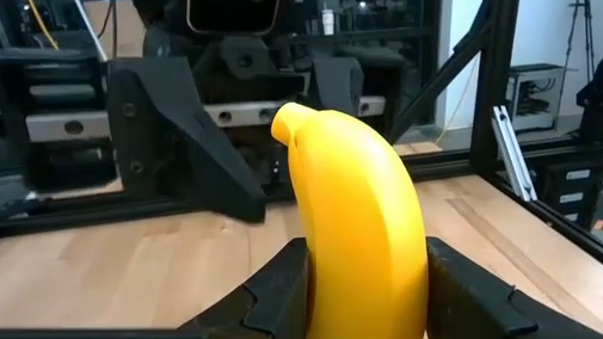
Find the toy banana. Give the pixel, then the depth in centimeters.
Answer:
(356,219), 8.6 centimeters

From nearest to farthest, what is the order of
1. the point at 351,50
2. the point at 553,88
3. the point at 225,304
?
1. the point at 225,304
2. the point at 351,50
3. the point at 553,88

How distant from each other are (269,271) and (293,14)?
0.162 m

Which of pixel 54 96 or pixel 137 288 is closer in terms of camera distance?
pixel 54 96

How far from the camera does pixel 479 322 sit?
0.064 metres

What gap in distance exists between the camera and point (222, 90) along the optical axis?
7.62 inches

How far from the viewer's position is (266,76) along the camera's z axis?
0.199 meters

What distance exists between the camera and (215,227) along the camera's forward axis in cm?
53.4

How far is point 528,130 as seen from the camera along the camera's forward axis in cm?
330.2

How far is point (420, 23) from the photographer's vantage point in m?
3.388

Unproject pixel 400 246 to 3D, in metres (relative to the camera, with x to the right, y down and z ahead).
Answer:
(0.022, 0.017, 0.083)

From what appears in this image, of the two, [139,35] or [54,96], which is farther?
[139,35]

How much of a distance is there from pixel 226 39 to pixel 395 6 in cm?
358.2

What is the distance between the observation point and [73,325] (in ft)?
1.243

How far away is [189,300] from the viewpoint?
1.305ft

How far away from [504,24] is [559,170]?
274 mm

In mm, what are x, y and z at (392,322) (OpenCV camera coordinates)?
(20, 34, 83)

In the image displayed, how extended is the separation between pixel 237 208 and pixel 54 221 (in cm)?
54.4
